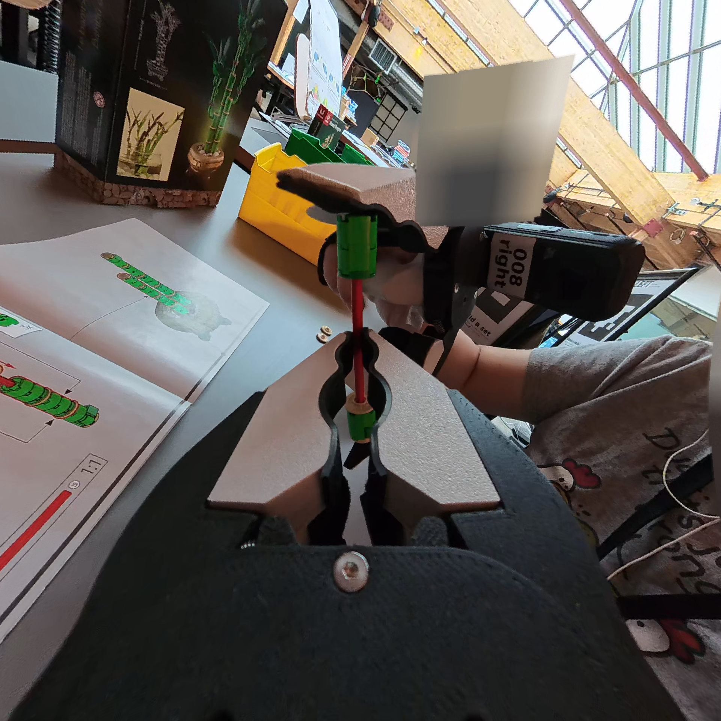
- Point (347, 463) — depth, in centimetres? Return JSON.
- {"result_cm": 17.6}
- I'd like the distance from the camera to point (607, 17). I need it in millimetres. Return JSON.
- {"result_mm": 4673}
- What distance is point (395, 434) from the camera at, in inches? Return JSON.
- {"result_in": 3.2}
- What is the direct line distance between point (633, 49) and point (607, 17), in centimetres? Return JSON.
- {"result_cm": 64.9}
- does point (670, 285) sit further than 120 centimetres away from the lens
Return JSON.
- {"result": false}
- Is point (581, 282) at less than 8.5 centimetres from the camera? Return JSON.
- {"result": false}
